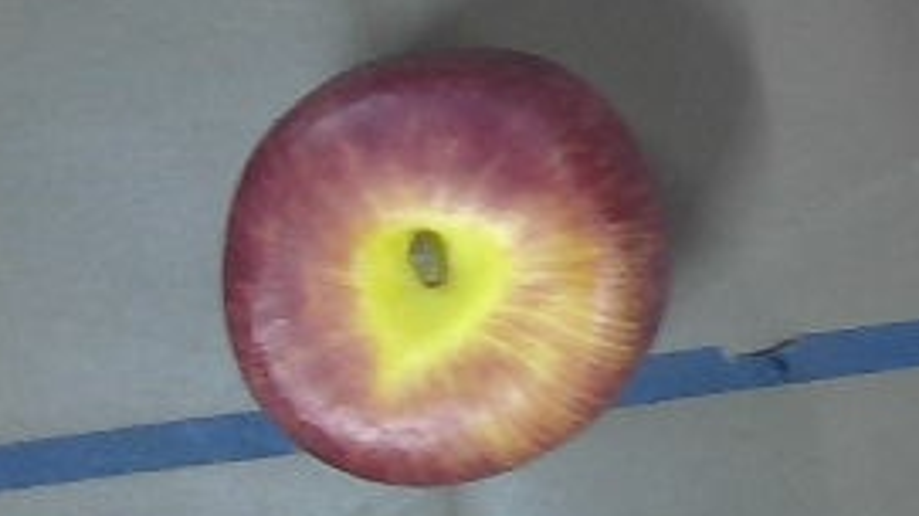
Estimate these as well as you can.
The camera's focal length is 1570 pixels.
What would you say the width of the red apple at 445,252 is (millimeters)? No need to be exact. 71mm.
